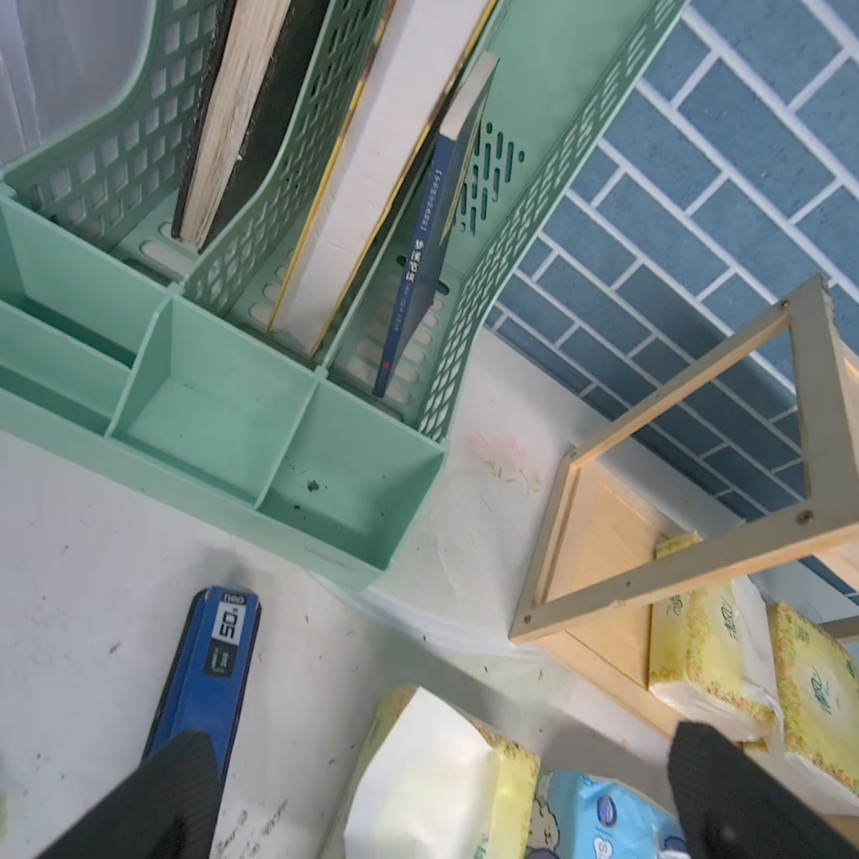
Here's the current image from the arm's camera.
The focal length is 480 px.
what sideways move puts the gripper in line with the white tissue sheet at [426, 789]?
8 mm left
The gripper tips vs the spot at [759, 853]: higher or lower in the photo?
higher
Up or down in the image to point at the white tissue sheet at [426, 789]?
down
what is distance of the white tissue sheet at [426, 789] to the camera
241 mm
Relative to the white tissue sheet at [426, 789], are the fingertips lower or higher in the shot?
higher
